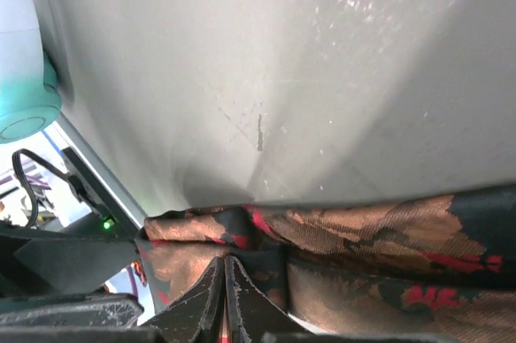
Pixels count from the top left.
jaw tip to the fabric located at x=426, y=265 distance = 8.1 cm
